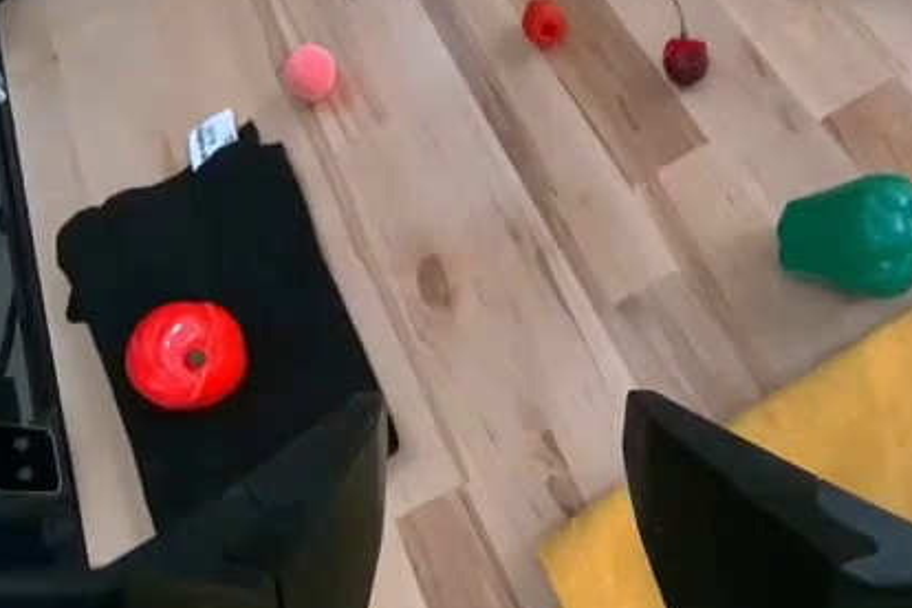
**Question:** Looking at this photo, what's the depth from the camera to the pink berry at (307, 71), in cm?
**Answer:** That's 42.4 centimeters.

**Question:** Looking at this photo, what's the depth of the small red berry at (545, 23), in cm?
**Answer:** That's 38.4 centimeters.

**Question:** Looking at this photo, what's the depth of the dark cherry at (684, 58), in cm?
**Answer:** That's 34.9 centimeters.

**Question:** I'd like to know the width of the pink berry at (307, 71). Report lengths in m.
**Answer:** My estimate is 0.033 meters.

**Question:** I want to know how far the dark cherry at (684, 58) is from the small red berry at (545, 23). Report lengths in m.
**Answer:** Roughly 0.079 meters in a straight line.

